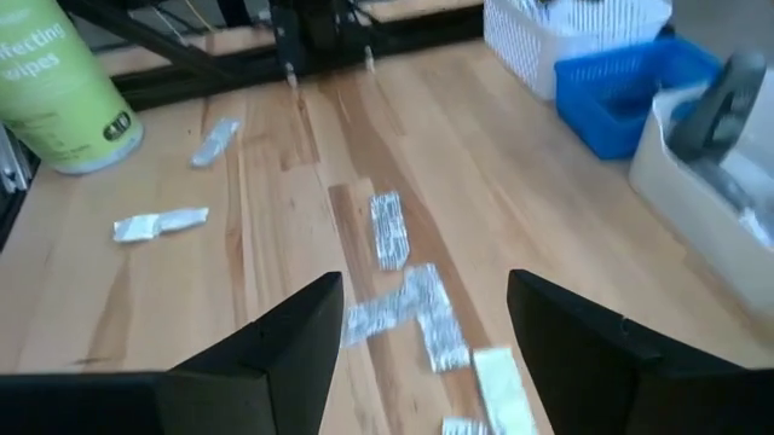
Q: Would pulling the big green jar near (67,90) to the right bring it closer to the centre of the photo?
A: Yes.
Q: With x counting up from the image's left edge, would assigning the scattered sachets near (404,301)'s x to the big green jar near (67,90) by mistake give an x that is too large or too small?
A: Too large.
